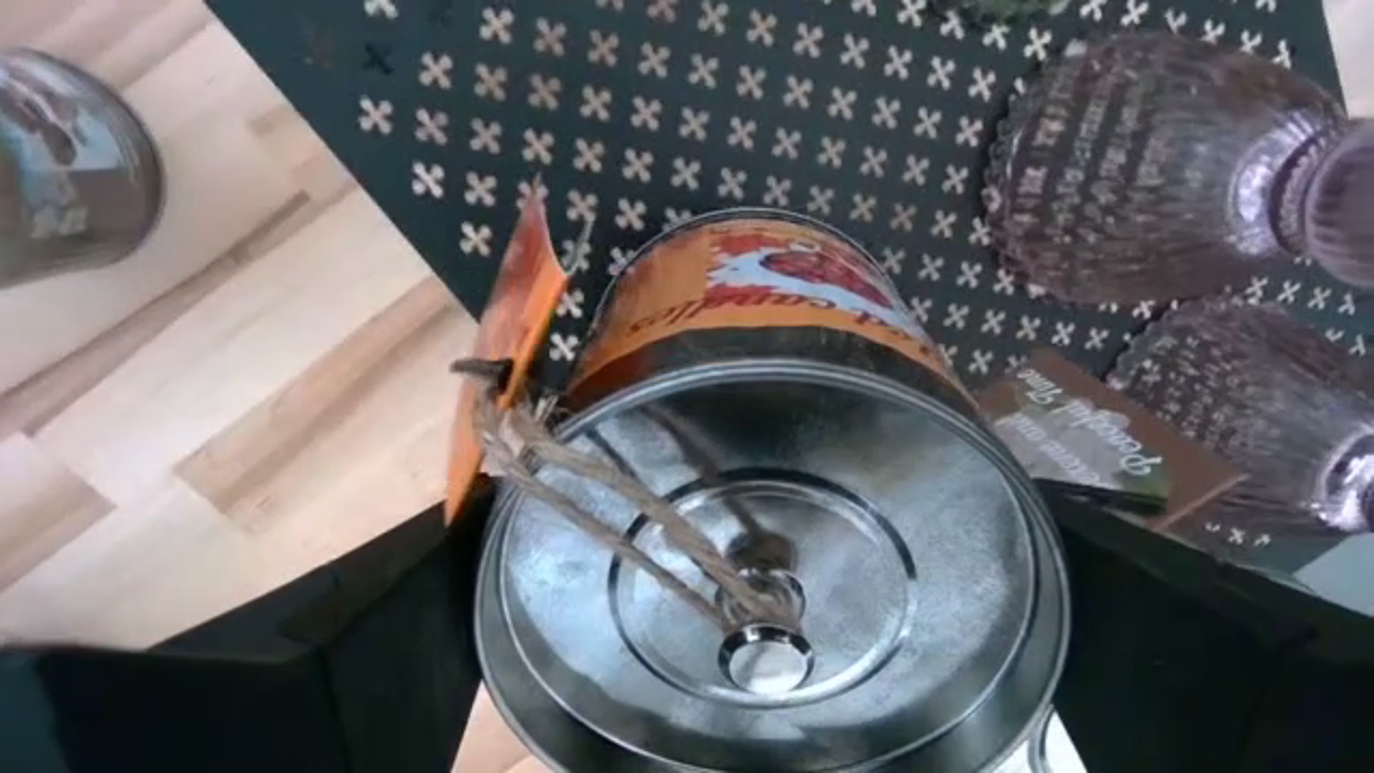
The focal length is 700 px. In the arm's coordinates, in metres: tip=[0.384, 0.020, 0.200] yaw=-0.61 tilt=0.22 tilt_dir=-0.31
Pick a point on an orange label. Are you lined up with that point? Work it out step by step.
Orange label: at (752, 271)
Spot straight below the gripper: (757, 514)
Error right in the picture ≈ 0.001 m
Error up in the picture ≈ 0.036 m
Picture right, in the arm's axes = (cos(yaw), sin(yaw)) = (cos(-0.61), sin(-0.61)) = (0.820, -0.573)
Picture up, in the arm's axes = (-sin(yaw), cos(yaw)) = (0.573, 0.820)
Move = error right * picture right + error up * picture up = 0.001 * (0.820, -0.573) + 0.036 * (0.573, 0.820) = (0.021, 0.029) m
Goal = tip + move = (0.384, 0.020) + (0.021, 0.029) = (0.405, 0.049) m
Distance to move = sqrt(0.021^2 + 0.029^2) = 0.036 m
Lined up (within 0.02 m)? 0.036 >= 0.02, so no
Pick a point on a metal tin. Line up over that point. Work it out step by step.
Metal tin: at (765, 394)
Spot straight below the gripper: (757, 514)
Error right in the picture ≈ -0.006 m
Error up in the picture ≈ 0.026 m
Picture right, in the arm's axes = (cos(yaw), sin(yaw)) = (cos(-0.61), sin(-0.61)) = (0.820, -0.573)
Picture up, in the arm's axes = (-sin(yaw), cos(yaw)) = (0.573, 0.820)
Move = error right * picture right + error up * picture up = -0.006 * (0.820, -0.573) + 0.026 * (0.573, 0.820) = (0.010, 0.025) m
Goal = tip + move = (0.384, 0.020) + (0.010, 0.025) = (0.394, 0.045) m
Distance to move = sqrt(0.010^2 + 0.025^2) = 0.027 m
Lined up to begin with (within 0.02 m)? 0.027 >= 0.02, so no
